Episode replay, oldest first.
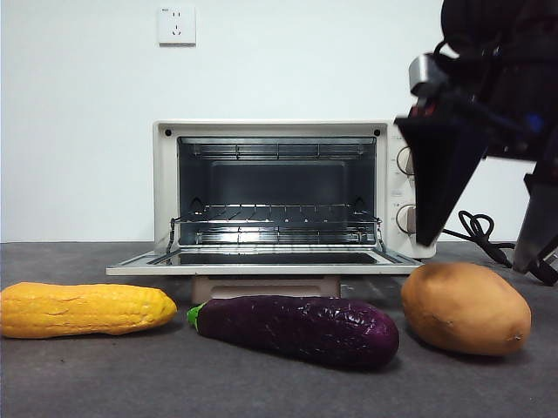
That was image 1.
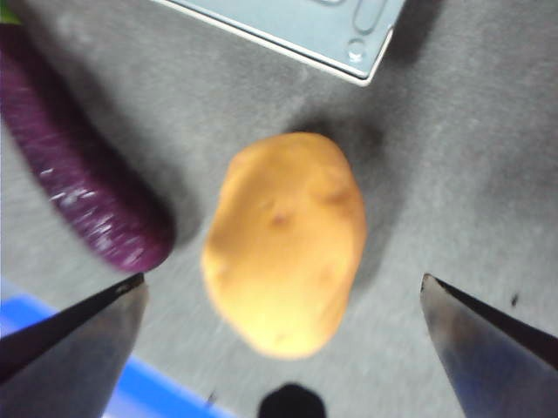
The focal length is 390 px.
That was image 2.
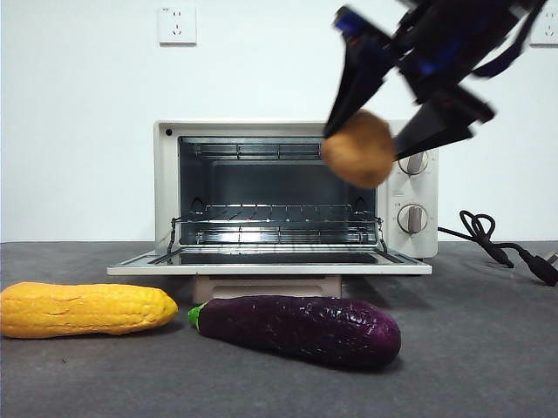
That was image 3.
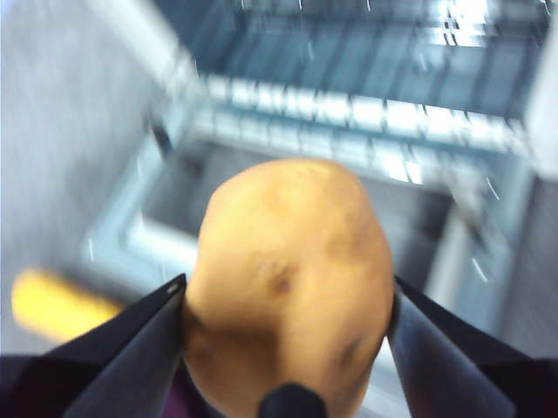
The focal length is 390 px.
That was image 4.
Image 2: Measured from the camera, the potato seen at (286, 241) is 0.139 m away.
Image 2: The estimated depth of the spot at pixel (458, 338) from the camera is 0.110 m.
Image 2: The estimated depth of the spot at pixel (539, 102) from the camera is 0.163 m.
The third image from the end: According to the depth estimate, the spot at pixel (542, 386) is 0.082 m from the camera.
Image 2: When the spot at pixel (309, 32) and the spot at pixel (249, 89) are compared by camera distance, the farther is the spot at pixel (249, 89).
